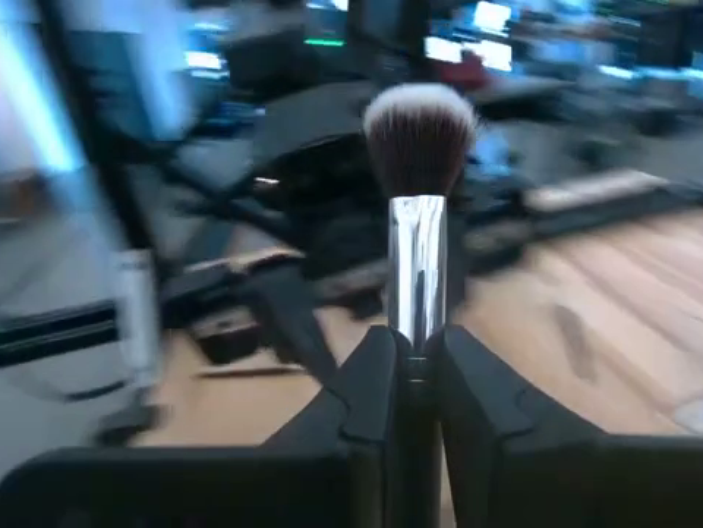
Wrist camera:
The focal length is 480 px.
Which is the far one, the silver-ferruled brush @ 415,192 or the spot at pixel 34,153?
Answer: It would be the spot at pixel 34,153.
depth from camera for the spot at pixel 324,209
Answer: About 0.234 m from the camera.
What is the depth value of the spot at pixel 595,96?
Answer: 3.789 m from the camera.
which one is more distant the spot at pixel 576,280 or the spot at pixel 479,349
Answer: The spot at pixel 576,280 is further.
